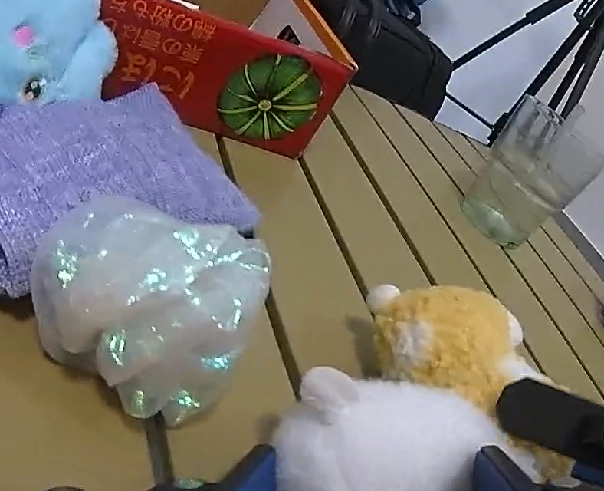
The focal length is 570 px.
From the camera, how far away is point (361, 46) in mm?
561

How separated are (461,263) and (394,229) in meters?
0.054

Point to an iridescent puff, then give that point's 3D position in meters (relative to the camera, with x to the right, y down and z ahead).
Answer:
(148, 293), at (-0.040, 0.012, 0.144)

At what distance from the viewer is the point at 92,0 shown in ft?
0.773

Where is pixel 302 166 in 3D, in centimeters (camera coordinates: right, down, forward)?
(0.0, -5.1, 37.0)

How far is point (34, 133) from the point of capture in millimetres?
199

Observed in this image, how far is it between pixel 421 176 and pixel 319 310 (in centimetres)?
24.1

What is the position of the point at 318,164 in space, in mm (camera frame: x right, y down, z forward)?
(10, -53, 377)

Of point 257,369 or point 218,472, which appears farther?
point 257,369

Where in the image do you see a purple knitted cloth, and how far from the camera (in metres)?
(70, 177), 0.192 metres

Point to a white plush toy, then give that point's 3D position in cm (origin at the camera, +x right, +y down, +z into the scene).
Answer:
[385, 485], at (2.0, 6.1, 13.5)

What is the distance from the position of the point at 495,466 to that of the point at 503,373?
0.077 metres

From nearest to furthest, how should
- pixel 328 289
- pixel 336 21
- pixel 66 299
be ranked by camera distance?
1. pixel 66 299
2. pixel 328 289
3. pixel 336 21

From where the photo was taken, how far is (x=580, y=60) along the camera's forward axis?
1010 millimetres

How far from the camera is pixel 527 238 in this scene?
443mm

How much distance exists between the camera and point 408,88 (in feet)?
2.709

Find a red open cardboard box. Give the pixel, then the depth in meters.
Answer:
(201, 55), 0.298 meters

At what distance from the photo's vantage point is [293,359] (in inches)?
8.76

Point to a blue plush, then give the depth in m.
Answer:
(34, 32), 0.207 m

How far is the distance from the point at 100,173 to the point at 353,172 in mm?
227

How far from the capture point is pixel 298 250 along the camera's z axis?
0.935 feet

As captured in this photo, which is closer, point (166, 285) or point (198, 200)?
point (166, 285)
